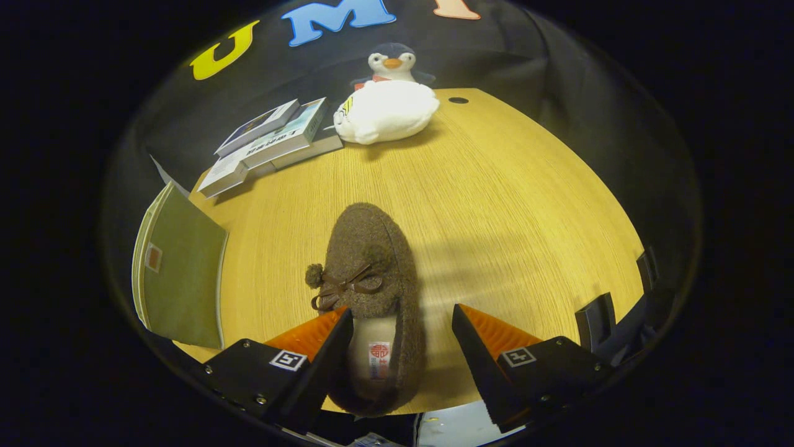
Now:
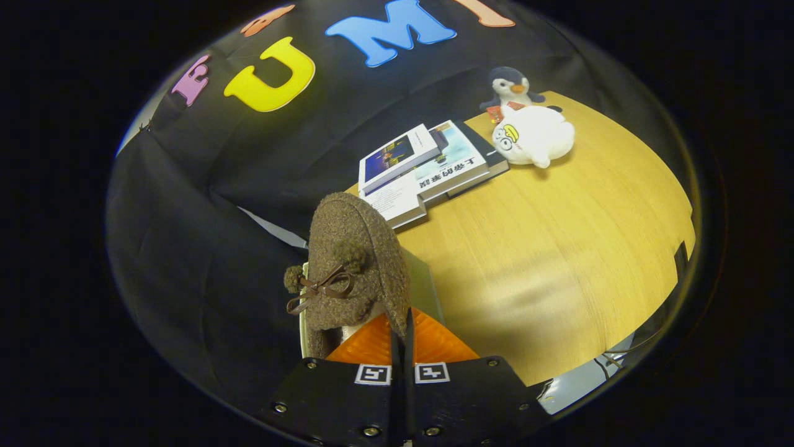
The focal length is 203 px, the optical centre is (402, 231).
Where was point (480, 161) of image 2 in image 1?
[298, 132]
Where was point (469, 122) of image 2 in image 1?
hidden
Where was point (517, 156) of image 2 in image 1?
[345, 131]
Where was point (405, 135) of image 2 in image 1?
[278, 108]
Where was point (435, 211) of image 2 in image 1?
[259, 182]
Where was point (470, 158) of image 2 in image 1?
[297, 129]
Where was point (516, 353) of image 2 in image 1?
hidden
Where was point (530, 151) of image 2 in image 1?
[356, 125]
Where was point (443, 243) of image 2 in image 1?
[246, 215]
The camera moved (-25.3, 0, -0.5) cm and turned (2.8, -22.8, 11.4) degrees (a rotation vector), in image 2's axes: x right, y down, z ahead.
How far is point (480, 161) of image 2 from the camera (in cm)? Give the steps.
Match in image 1: (298, 132)
Lens distortion: too large to triangulate
Estimated depth ~ 37.4 cm
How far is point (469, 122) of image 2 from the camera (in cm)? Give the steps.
Match in image 1: hidden, so can't triangulate
Estimated depth ~ 59.3 cm
